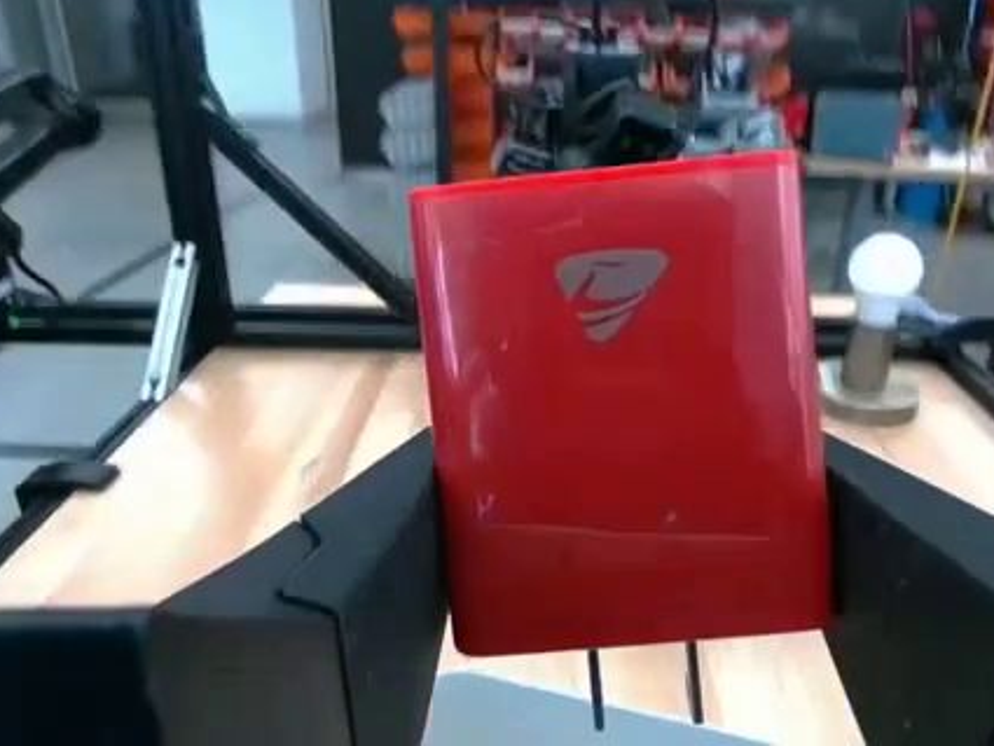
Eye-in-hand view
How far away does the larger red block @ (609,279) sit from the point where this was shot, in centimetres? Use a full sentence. In this image, the depth of the larger red block @ (609,279) is roughly 8.2 cm.
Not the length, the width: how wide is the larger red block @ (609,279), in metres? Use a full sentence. The span of the larger red block @ (609,279) from edge to edge is 0.042 m.
